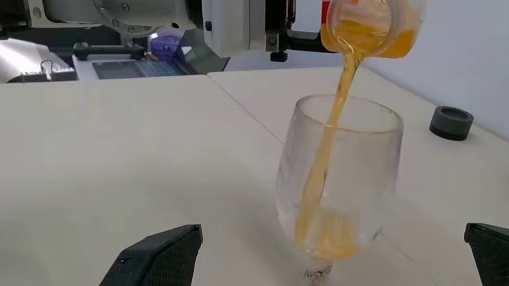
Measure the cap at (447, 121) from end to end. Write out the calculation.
Real span ≈ 6.1 cm
Opposite edges: (432, 117), (469, 129)
Span in pixels = sqrt((469 - 432)^2 + (129 - 117)^2) = 39 px
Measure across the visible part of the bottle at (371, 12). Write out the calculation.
Real span ≈ 5.9 cm
Opposite edges: (322, 10), (423, 16)
Span in pixels = sqrt((423 - 322)^2 + (16 - 10)^2) = 101 px
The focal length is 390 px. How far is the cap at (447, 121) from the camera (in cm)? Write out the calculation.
Distance = focal length * real span / span in pixels = 390 * 6.1 / 39 = 61.0 cm
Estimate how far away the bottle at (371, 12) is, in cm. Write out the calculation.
Distance = focal length * real span / span in pixels = 390 * 5.9 / 101 = 22.8 cm
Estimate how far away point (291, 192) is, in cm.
22.2
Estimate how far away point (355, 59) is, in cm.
22.2
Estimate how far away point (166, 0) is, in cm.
27.0
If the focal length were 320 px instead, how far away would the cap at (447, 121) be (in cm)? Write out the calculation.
Distance = focal length * real span / span in pixels = 320 * 6.1 / 39 = 50.1 cm
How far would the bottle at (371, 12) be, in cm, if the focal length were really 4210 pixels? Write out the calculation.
Distance = focal length * real span / span in pixels = 4210 * 5.9 / 101 = 245.9 cm
